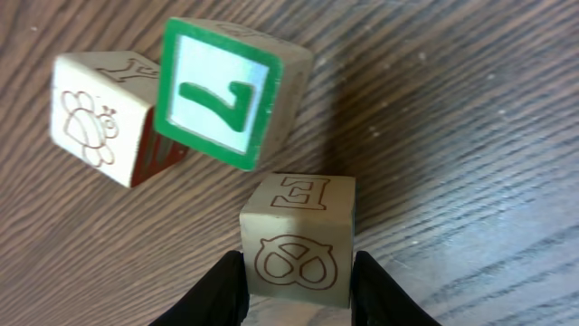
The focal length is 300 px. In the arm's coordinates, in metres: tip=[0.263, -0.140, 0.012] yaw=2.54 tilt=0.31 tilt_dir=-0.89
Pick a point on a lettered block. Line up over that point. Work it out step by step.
Lettered block: at (296, 217)
Where the gripper would land: (287, 267)
Error right in the image ≈ 0.004 m
Error up in the image ≈ 0.022 m
Image right, in the arm's axes = (cos(yaw), sin(yaw)) = (cos(2.54), sin(2.54)) = (-0.824, 0.566)
Image up, in the arm's axes = (-sin(yaw), cos(yaw)) = (-0.566, -0.824)
Move = error right × image right + error up × image up = 0.004 × (-0.824, 0.566) + 0.022 × (-0.566, -0.824) = (-0.016, -0.016) m
Goal = tip + move = (0.263, -0.140) + (-0.016, -0.016) = (0.247, -0.156) m
Distance to move = √((-0.016)² + (-0.016)²) = 0.023 m
Lined up before the move (within 0.02 m)? 0.023 ≥ 0.02, so no
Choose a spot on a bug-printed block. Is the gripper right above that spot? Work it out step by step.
Bug-printed block: at (105, 81)
Where the gripper would land: (287, 267)
Error right in the image ≈ -0.049 m
Error up in the image ≈ 0.057 m
Image right, in the arm's axes = (cos(yaw), sin(yaw)) = (cos(2.54), sin(2.54)) = (-0.824, 0.566)
Image up, in the arm's axes = (-sin(yaw), cos(yaw)) = (-0.566, -0.824)
Move = error right × image right + error up × image up = -0.049 × (-0.824, 0.566) + 0.057 × (-0.566, -0.824) = (0.008, -0.075) m
Goal = tip + move = (0.263, -0.140) + (0.008, -0.075) = (0.271, -0.215) m
Distance to move = √(0.008² + (-0.075)²) = 0.075 m
Lined up (within 0.02 m)? 0.075 ≥ 0.02, so no
